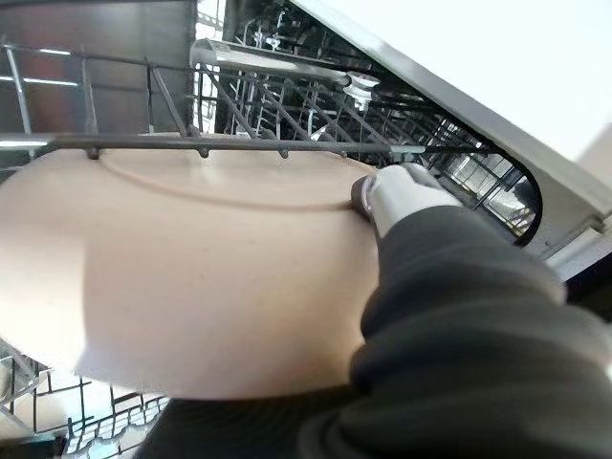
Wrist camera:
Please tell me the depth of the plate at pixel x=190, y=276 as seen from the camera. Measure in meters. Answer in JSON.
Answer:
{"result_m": 0.088}
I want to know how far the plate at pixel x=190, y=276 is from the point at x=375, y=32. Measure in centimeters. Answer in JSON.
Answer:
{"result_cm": 18.8}
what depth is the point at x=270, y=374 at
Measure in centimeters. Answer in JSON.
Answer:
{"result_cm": 7.8}
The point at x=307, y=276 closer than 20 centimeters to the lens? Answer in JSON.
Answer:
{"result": true}
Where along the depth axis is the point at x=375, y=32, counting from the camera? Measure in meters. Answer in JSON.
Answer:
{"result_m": 0.185}
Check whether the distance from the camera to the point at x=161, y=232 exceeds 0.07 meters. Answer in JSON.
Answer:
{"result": true}
